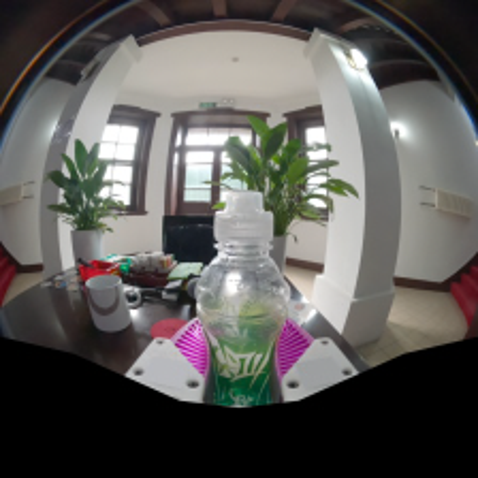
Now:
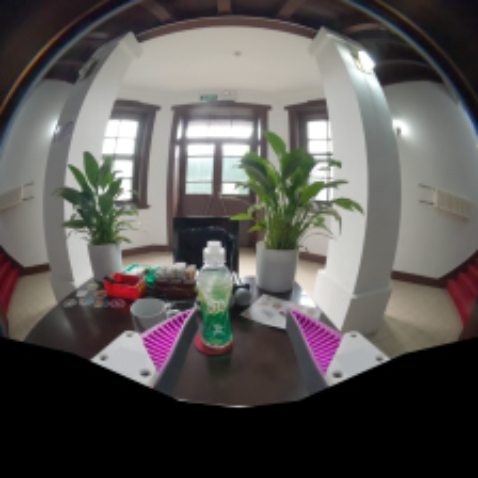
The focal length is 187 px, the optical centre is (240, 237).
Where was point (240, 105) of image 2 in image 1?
[238, 112]
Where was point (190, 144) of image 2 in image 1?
[190, 151]
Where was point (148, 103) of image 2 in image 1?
[148, 109]
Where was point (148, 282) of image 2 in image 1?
[122, 269]
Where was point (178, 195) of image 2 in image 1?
[176, 202]
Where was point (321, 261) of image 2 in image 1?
[319, 269]
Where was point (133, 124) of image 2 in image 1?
[133, 130]
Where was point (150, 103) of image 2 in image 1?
[150, 109]
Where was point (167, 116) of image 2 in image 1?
[167, 122]
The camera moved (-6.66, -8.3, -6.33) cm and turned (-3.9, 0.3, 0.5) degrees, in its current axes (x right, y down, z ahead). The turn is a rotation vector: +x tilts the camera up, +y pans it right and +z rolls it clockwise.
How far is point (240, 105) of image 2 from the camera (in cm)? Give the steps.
Same point in image 1: (238, 112)
Lens distortion: too large to triangulate
Estimated depth ≈ 295.8 cm
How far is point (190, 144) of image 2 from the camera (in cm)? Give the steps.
Same point in image 1: (190, 151)
Lens distortion: too large to triangulate
Estimated depth ≈ 340.0 cm
